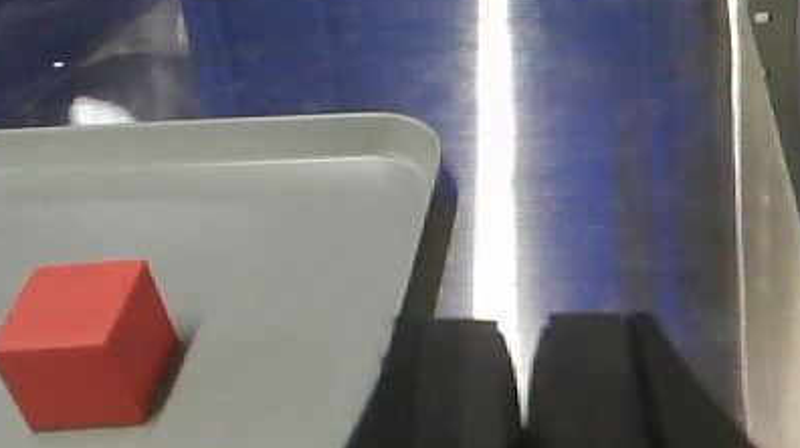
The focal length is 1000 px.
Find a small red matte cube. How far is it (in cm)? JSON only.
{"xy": [85, 344], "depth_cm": 28.2}
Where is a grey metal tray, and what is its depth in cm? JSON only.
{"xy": [277, 227], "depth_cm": 37.0}
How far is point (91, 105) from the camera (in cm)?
47.2
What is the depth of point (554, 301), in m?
0.328
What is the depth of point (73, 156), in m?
0.415
